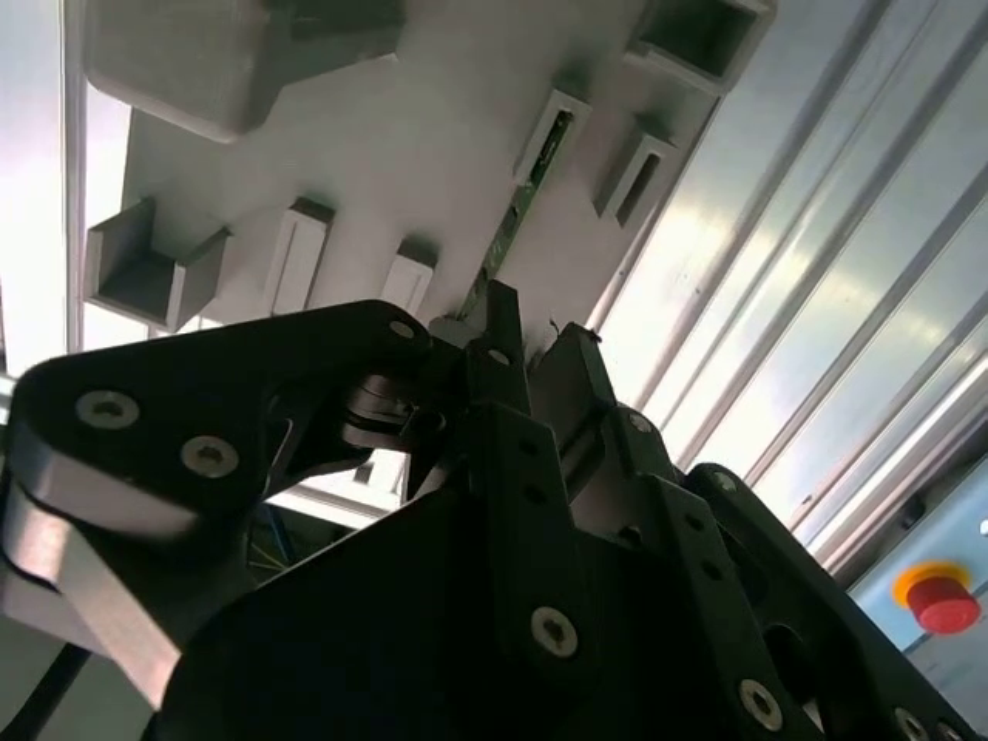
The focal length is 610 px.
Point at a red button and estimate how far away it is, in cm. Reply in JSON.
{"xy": [945, 609], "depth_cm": 30.0}
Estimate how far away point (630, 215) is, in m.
0.231
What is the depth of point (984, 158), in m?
0.240
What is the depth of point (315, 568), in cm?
6.9
